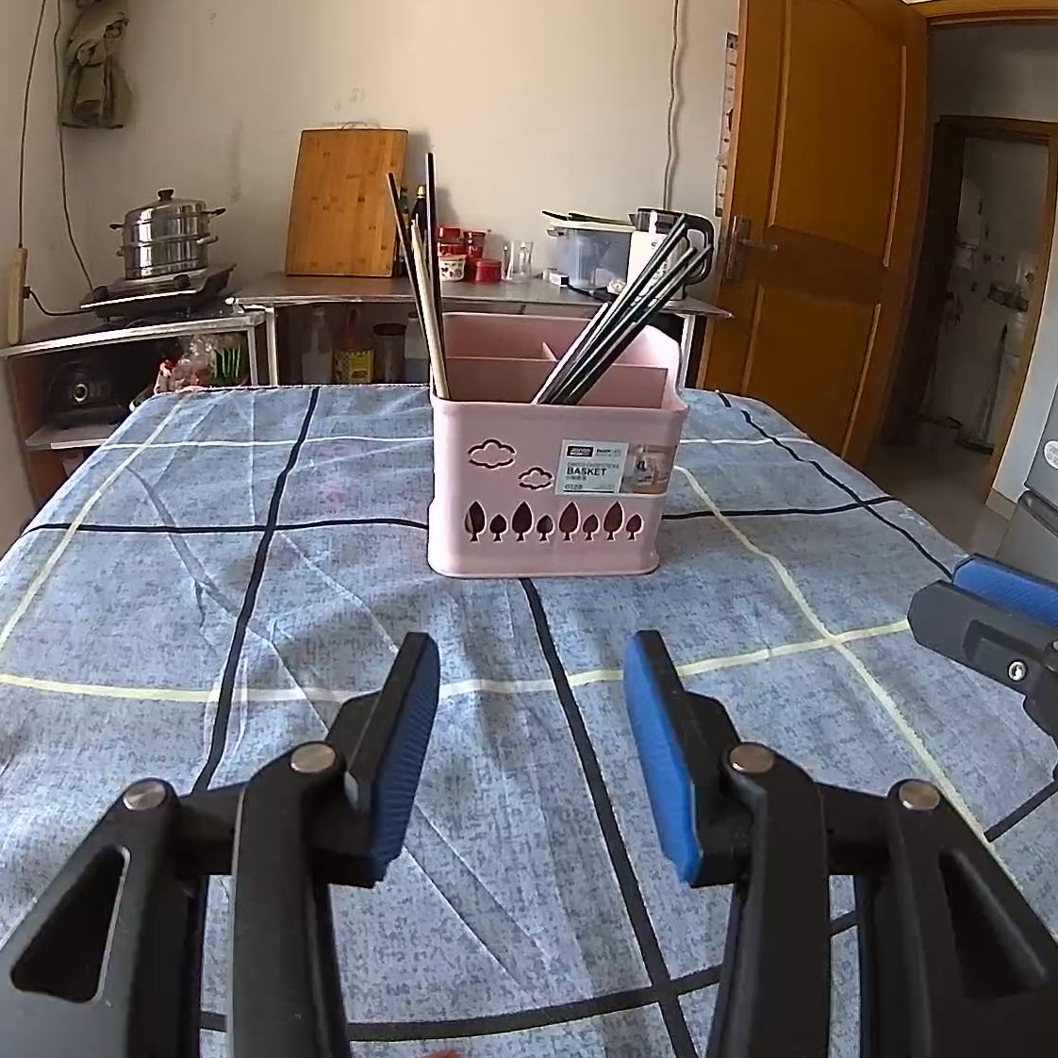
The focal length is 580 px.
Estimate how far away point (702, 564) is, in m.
0.365
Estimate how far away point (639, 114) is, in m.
1.468
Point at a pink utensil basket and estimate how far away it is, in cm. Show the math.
Pixel: (534, 489)
Edges: (434, 444), (675, 451)
Size in pixels = sqrt((675 - 434)^2 + (451 - 444)^2) = 241 px
Physical size ≈ 13.7 cm
Depth = focal length * physical size / size in pixels = 580 * 13.7 / 241 = 33.0 cm
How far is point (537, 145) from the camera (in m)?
1.464
